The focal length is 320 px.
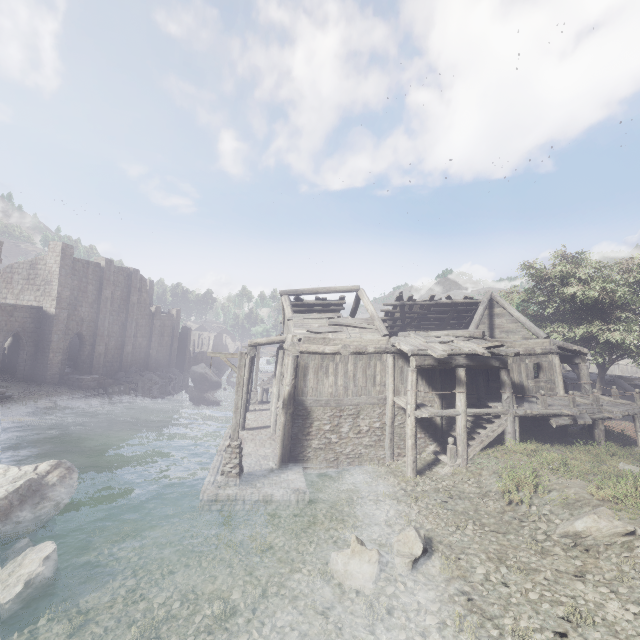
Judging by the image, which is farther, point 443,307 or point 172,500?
point 443,307

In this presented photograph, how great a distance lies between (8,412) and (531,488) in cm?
2901

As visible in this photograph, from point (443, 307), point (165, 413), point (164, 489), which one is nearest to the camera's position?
point (164, 489)

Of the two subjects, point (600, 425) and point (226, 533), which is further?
point (600, 425)

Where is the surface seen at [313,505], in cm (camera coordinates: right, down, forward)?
(-24, 689, 1188)

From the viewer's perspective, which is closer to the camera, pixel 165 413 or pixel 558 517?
pixel 558 517

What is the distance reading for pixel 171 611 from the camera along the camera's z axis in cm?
715

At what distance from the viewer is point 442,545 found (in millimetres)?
8812

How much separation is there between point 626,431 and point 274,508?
2303cm

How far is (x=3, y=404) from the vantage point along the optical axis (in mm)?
21812

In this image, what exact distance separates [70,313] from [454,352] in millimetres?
34090

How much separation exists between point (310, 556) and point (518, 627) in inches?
196

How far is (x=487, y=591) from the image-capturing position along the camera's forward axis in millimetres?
6996

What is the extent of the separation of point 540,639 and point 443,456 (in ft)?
29.4

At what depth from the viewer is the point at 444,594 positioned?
7.09 m

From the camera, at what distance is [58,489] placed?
1058 cm

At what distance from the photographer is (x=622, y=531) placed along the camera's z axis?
301 inches

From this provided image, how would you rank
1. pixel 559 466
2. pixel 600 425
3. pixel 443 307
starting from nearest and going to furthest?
pixel 559 466
pixel 600 425
pixel 443 307

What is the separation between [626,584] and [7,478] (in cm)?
1664

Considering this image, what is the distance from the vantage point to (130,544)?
9.55 m

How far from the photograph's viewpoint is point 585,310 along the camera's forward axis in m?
22.4

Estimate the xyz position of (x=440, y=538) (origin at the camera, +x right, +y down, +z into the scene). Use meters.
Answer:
(3.44, 6.24, 9.14)

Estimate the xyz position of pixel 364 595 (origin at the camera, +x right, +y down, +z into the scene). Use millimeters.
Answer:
(1019, 6309, 7328)
